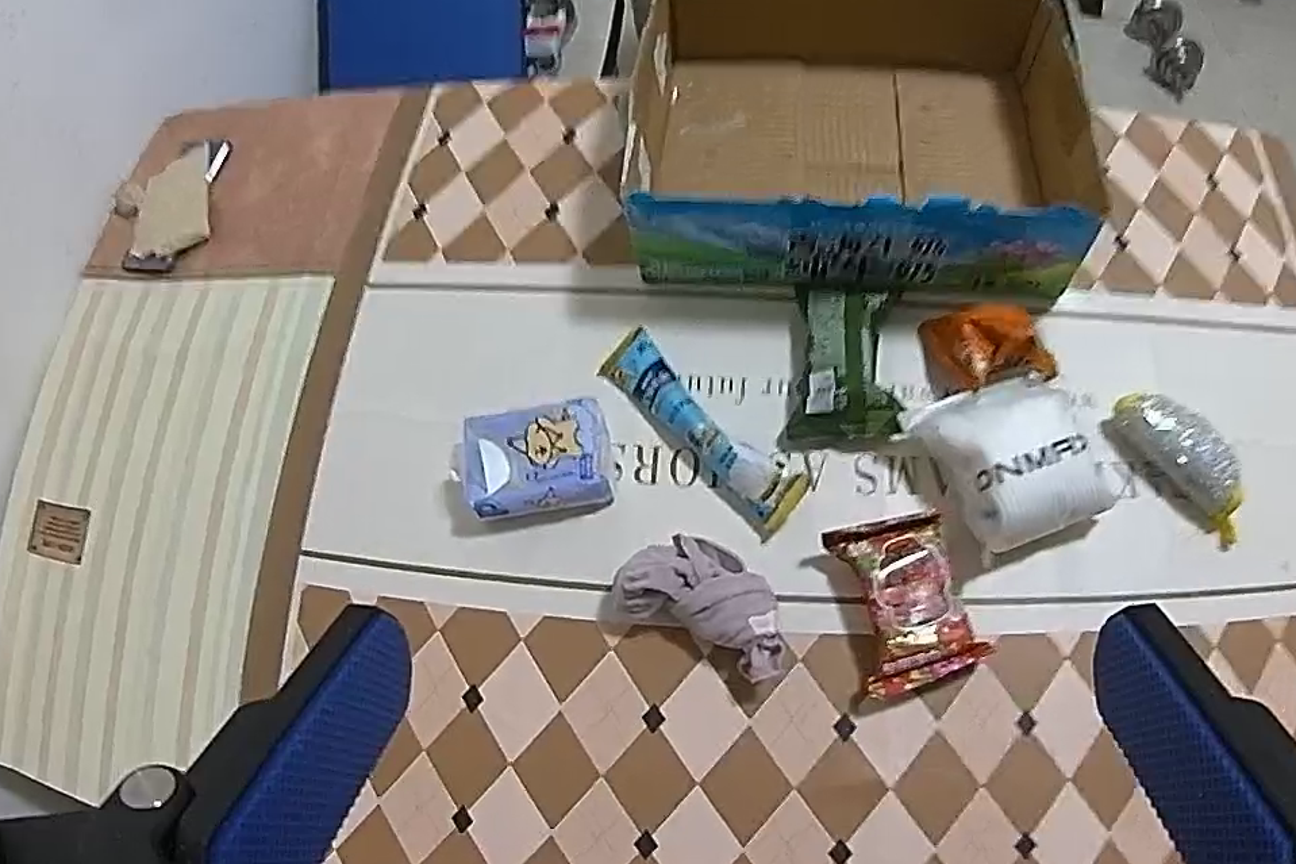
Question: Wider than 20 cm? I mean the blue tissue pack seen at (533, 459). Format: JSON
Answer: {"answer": false}

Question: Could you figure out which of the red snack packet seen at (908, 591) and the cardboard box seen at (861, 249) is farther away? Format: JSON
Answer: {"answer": "cardboard box"}

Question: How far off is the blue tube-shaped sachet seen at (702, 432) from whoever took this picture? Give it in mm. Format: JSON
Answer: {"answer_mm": 541}

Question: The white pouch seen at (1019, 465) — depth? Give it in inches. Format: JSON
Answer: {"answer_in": 19.6}

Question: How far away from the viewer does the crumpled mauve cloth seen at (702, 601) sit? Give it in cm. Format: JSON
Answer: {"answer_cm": 48.4}

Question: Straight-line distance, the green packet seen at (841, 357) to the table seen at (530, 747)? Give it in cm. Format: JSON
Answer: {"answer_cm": 32.7}

